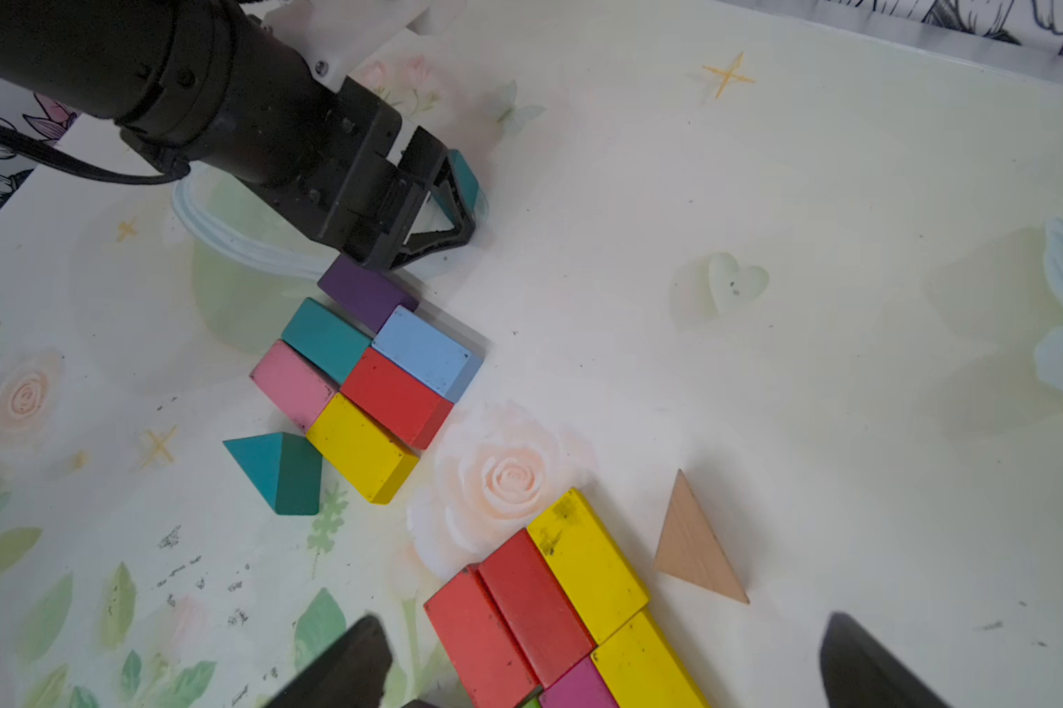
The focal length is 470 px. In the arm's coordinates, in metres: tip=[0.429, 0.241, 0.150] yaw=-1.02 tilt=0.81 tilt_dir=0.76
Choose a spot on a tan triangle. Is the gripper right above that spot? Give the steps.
Tan triangle: pixel (691, 556)
Where the gripper would land: (663, 578)
Offset right in the image ≈ 0.014 m
Offset up in the image ≈ 0.010 m
Image right, in the arm's axes = (cos(yaw), sin(yaw)) = (cos(-1.02), sin(-1.02)) = (0.523, -0.852)
Image up, in the arm's axes = (-sin(yaw), cos(yaw)) = (0.852, 0.523)
Move = offset right × image right + offset up × image up = 0.014 × (0.523, -0.852) + 0.010 × (0.852, 0.523) = (0.016, -0.007) m
Target = tip + move = (0.429, 0.241) + (0.016, -0.007) = (0.445, 0.234) m
Length of the move = √(0.016² + (-0.007)²) = 0.017 m
Lined up (within 0.02 m)? 0.017 < 0.02, so yes
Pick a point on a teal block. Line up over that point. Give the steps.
Teal block: pixel (276, 457)
Where the gripper would land: (663, 578)
Offset right in the image ≈ -0.201 m
Offset up in the image ≈ 0.052 m
Image right, in the arm's axes = (cos(yaw), sin(yaw)) = (cos(-1.02), sin(-1.02)) = (0.523, -0.852)
Image up, in the arm's axes = (-sin(yaw), cos(yaw)) = (0.852, 0.523)
Move = offset right × image right + offset up × image up = -0.201 × (0.523, -0.852) + 0.052 × (0.852, 0.523) = (-0.061, 0.198) m
Target = tip + move = (0.429, 0.241) + (-0.061, 0.198) = (0.368, 0.439) m
Length of the move = √((-0.061)² + 0.198²) = 0.207 m
Lined up already (within 0.02 m)? 0.207 ≥ 0.02, so no
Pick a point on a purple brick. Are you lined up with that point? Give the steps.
Purple brick: pixel (360, 289)
Where the gripper would land: (663, 578)
Offset right in the image ≈ -0.177 m
Offset up in the image ≈ 0.147 m
Image right, in the arm's axes = (cos(yaw), sin(yaw)) = (cos(-1.02), sin(-1.02)) = (0.523, -0.852)
Image up, in the arm's axes = (-sin(yaw), cos(yaw)) = (0.852, 0.523)
Move = offset right × image right + offset up × image up = -0.177 × (0.523, -0.852) + 0.147 × (0.852, 0.523) = (0.033, 0.228) m
Target = tip + move = (0.429, 0.241) + (0.033, 0.228) = (0.462, 0.469) m
Length of the move = √(0.033² + 0.228²) = 0.230 m
Lined up (within 0.02 m)? 0.230 ≥ 0.02, so no
